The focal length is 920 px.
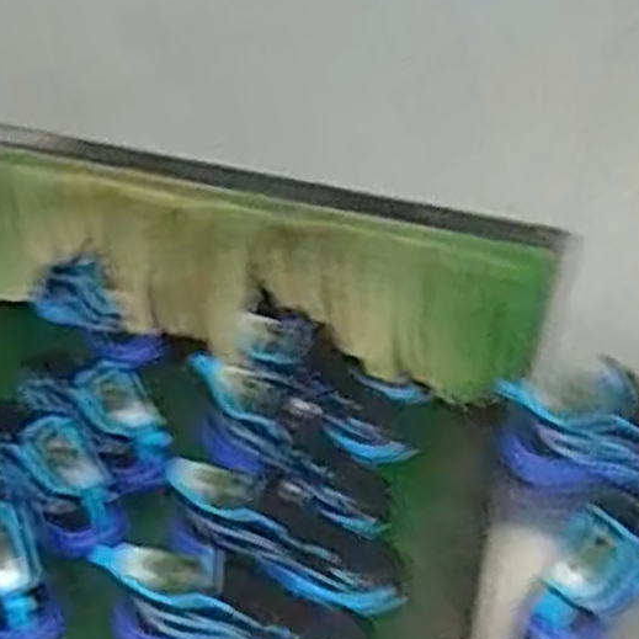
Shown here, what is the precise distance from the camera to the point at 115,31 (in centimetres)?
109.9

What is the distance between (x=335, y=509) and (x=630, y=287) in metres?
0.425

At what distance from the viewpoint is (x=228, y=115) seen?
1.200m

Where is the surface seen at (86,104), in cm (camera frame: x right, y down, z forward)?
(-28.3, -26.2, 117.4)

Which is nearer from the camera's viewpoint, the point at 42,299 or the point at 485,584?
the point at 485,584

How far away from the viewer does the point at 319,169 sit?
126.1 cm

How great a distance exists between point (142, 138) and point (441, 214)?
405 millimetres

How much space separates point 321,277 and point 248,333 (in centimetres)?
12.1

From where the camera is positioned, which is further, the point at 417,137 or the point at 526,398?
the point at 417,137

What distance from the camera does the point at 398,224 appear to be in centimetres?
107.2

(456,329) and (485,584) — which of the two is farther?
(456,329)

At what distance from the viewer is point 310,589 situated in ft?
3.032

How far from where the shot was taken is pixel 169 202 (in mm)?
1106

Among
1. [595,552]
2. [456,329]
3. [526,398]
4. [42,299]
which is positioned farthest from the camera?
[42,299]

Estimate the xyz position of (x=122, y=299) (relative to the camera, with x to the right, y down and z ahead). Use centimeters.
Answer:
(-24.4, -2.3, 117.1)

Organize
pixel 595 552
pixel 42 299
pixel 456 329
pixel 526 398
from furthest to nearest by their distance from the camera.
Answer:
pixel 42 299
pixel 456 329
pixel 526 398
pixel 595 552

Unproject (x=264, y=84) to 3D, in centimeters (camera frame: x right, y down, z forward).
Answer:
(-6.7, -29.0, 116.9)

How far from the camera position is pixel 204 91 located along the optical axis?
1.165 metres

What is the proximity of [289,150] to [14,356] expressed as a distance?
46.2 centimetres

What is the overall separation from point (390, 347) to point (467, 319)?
10.5 centimetres

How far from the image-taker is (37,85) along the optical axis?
1161mm

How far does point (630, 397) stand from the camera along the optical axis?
0.985m

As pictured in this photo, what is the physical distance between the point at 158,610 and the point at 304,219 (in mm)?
470
